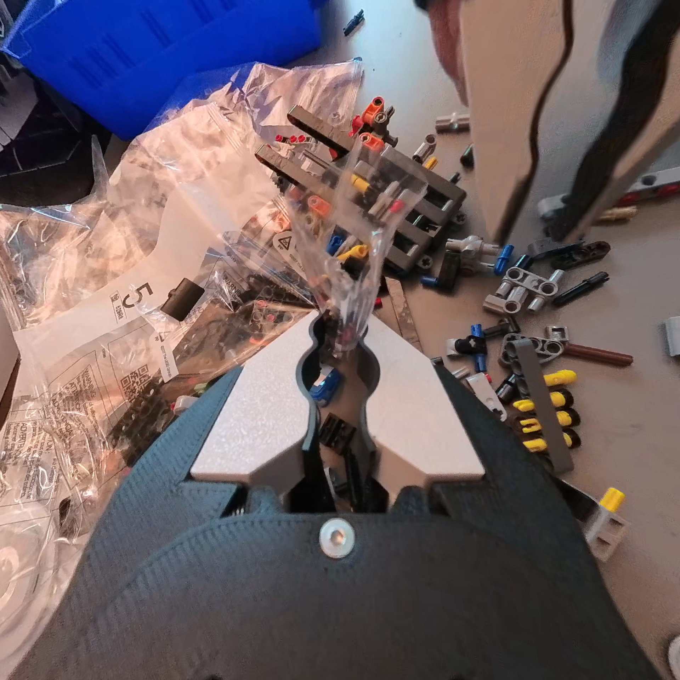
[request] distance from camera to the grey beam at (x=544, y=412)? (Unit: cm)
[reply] 11.7 cm.
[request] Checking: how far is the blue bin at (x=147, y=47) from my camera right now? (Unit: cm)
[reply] 26.3 cm.
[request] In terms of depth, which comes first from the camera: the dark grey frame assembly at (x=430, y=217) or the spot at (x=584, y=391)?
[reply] The spot at (x=584, y=391).
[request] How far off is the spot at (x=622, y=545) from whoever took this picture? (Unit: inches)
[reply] 4.2 in.
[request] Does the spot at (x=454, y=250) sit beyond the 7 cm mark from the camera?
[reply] Yes.
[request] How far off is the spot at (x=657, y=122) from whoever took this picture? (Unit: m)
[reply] 0.072 m.
